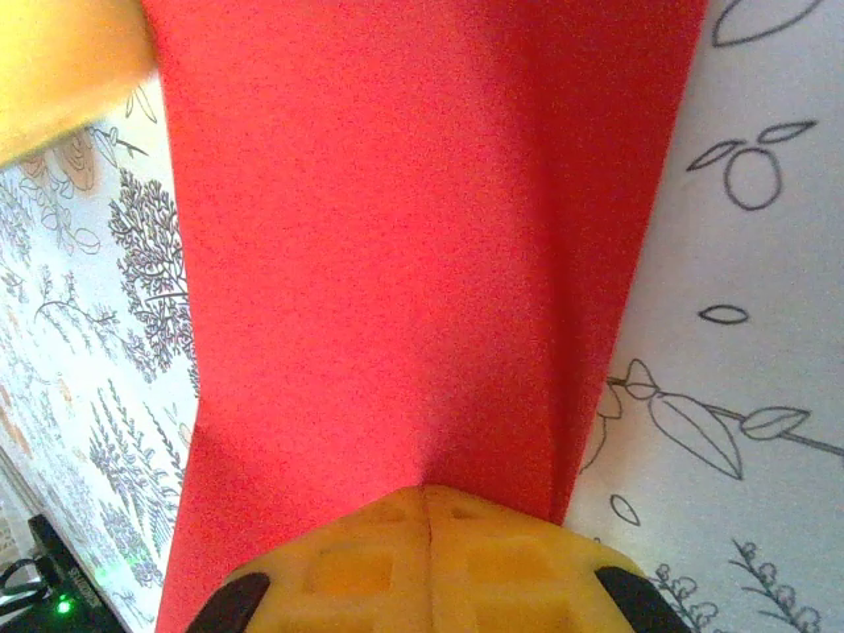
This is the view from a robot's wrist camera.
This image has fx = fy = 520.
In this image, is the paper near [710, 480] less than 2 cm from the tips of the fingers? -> Nope
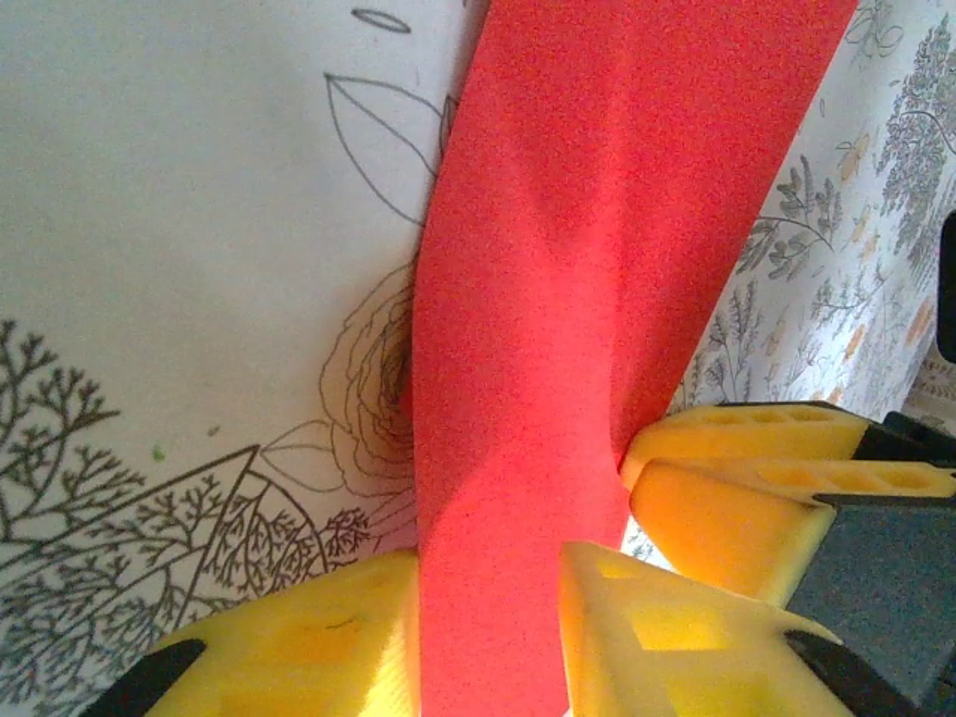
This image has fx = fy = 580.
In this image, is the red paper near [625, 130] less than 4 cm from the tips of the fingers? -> Nope
